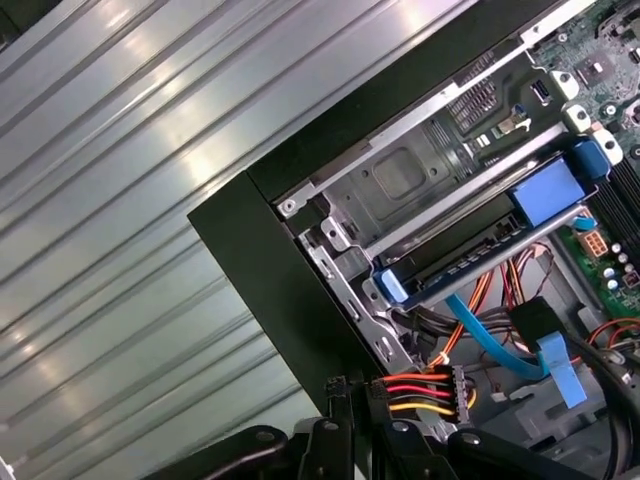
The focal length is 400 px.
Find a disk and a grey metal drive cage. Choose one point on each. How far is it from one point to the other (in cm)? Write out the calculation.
Disk: at (470, 251), depth: about 19.2 cm
Grey metal drive cage: at (400, 179), depth: about 34.0 cm
Offset across the image: about 5.9 cm
Depth offset = 34.0 - 19.2 = 14.8 cm
Total distance = sqrt(offset across the image^2 + depth offset^2) = sqrt(5.9^2 + 14.8^2) = 15.9 cm
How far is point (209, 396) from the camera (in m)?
0.380
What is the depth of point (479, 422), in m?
0.346
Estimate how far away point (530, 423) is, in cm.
28.7
